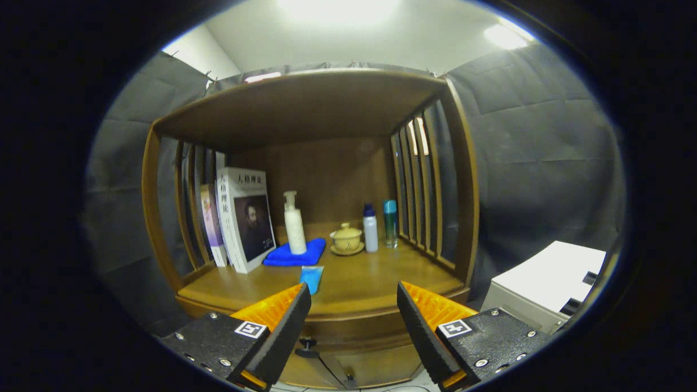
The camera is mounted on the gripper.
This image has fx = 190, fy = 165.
From the lens, the surface at <309, 250> is about seventeen inches away.
The nearer to the camera, of the surface at <227, 102> and the surface at <299, 181>, is the surface at <227, 102>.
The surface at <342, 161> sits twenty-two inches from the camera.
The surface at <258, 101> is at a depth of ten inches.
The surface at <302, 148> is at a depth of twenty-one inches.
The camera is separated from the surface at <338, 166> by twenty-two inches.
